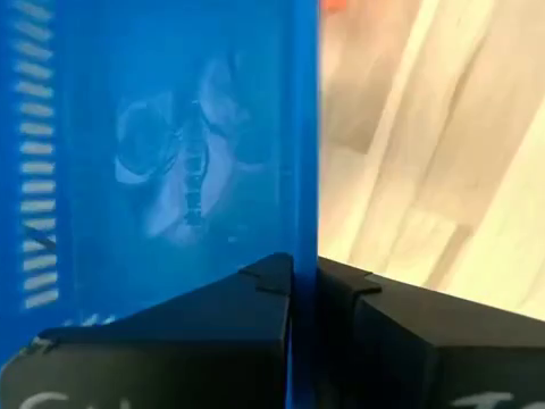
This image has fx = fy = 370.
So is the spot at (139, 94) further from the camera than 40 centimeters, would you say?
No.

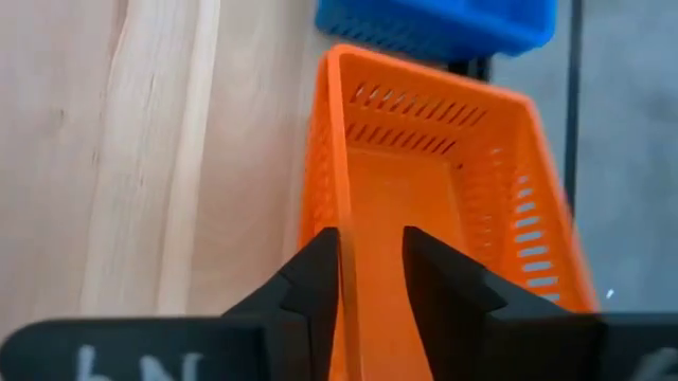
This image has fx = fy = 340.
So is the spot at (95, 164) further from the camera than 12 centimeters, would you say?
Yes.

